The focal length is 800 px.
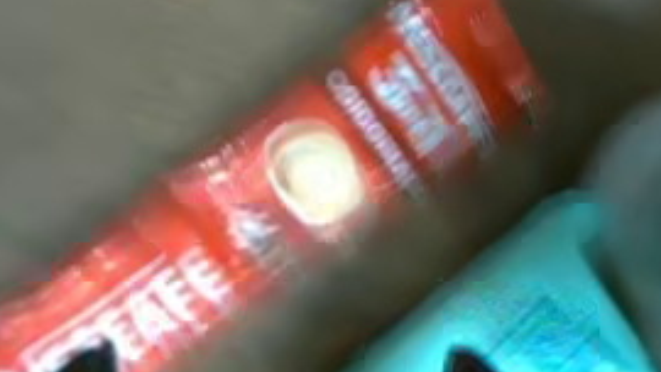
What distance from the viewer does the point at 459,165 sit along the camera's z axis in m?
0.17

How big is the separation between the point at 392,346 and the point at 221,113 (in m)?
0.06

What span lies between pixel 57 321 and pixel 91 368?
7.7 cm

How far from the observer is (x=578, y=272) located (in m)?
0.17

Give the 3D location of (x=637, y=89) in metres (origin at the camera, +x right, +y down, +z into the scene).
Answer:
(0.069, -0.022, 0.183)

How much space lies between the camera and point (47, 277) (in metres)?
0.15

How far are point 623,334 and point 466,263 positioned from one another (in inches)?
1.36

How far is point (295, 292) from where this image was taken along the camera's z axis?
0.566ft

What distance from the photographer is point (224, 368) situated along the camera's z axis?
17.3 centimetres

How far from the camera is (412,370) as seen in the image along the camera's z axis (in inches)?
6.82

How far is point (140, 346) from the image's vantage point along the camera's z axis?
0.16 metres

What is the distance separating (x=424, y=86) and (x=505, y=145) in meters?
0.03

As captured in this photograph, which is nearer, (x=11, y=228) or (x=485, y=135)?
(x=11, y=228)

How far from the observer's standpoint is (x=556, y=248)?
0.571 ft

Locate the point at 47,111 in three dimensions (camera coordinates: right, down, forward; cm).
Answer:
(-5.3, -1.4, 14.6)

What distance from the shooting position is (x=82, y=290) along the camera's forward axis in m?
0.16

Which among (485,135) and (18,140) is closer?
(18,140)

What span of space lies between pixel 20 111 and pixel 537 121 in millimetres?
108

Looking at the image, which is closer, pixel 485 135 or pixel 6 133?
pixel 6 133

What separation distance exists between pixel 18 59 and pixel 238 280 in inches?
2.45

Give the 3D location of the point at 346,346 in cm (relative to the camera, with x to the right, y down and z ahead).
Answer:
(0.3, 3.5, 18.0)
